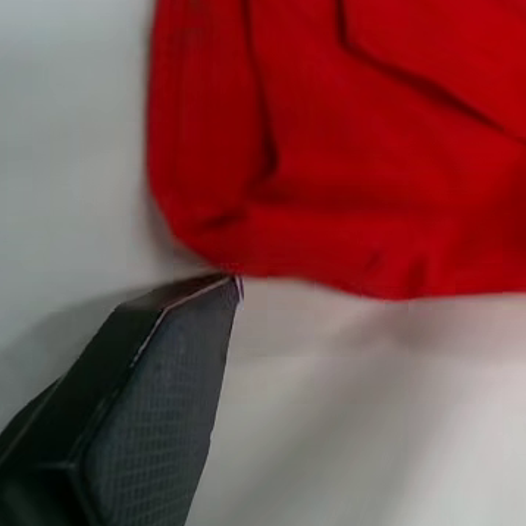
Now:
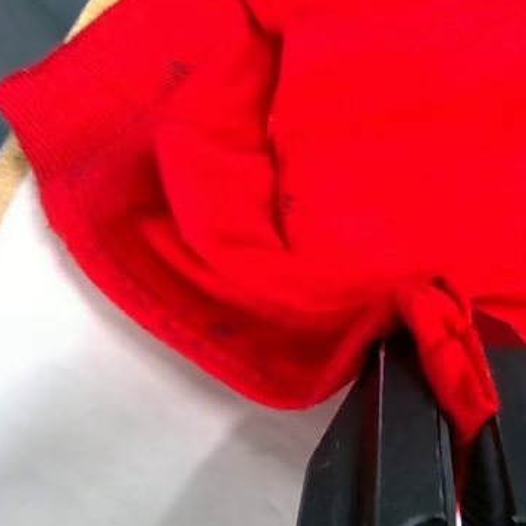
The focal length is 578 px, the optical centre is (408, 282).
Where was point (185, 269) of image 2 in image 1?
moved
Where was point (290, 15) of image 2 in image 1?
out of view
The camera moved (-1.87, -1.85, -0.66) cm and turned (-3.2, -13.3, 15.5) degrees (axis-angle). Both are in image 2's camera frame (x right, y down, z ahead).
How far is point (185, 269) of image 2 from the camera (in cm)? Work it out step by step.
Match in image 1: it moved, so can't triangulate
Estimated depth ≈ 9.6 cm
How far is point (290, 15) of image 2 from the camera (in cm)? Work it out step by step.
Match in image 1: out of view, so can't triangulate
Estimated depth ≈ 12.6 cm
